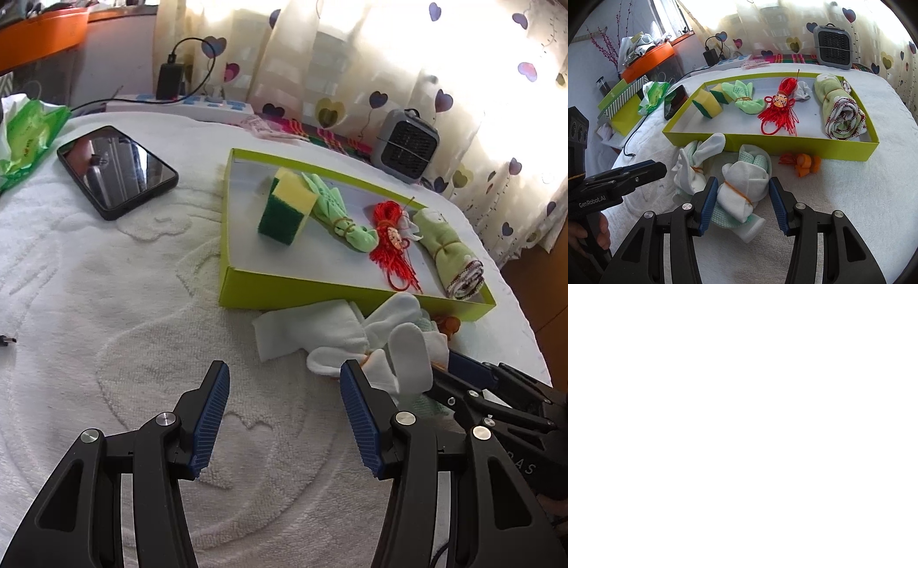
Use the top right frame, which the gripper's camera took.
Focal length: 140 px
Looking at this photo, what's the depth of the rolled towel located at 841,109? I'd say 0.099 m.
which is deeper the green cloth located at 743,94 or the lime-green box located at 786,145 That would be the green cloth.
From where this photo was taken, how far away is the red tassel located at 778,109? Approximately 0.171 m.
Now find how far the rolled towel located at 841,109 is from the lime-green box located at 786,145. 0.067 m or so.
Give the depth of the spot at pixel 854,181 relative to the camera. The camera is 0.097 m from the spot at pixel 854,181.
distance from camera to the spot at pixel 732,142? Estimated at 0.144 m.
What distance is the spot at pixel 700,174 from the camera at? Looks like 0.137 m.
